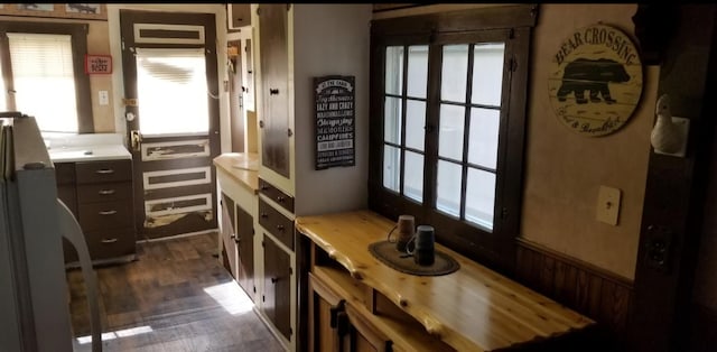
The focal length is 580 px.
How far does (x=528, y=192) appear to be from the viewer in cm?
216

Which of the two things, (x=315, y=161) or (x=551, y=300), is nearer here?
(x=551, y=300)

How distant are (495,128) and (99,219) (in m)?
3.45

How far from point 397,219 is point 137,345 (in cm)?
174

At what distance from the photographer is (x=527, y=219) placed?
2.17m

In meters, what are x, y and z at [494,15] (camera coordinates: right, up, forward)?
(0.52, 0.61, 2.18)

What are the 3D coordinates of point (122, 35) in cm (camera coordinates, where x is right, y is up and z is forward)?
(-197, 117, 481)

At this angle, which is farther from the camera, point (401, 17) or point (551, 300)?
point (401, 17)

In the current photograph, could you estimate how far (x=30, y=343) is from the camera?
1982 mm

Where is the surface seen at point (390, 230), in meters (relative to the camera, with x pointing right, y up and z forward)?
(0.15, -0.26, 2.80)

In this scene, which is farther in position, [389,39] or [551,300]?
[389,39]

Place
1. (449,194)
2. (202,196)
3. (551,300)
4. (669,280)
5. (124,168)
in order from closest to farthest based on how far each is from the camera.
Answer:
(669,280) → (551,300) → (449,194) → (124,168) → (202,196)

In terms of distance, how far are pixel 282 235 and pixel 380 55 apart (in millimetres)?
1112

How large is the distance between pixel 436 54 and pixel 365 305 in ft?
3.69

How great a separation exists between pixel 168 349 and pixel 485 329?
87.1 inches

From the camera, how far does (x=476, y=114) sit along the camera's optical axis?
2.37 m

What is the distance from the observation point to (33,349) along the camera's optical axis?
1.99m

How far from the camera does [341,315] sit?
2.49 metres

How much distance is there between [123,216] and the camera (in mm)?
4598

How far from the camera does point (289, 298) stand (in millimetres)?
3213

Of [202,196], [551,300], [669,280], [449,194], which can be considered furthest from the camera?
[202,196]

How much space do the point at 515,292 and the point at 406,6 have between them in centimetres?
141

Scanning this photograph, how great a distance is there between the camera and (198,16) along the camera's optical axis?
5.04 meters
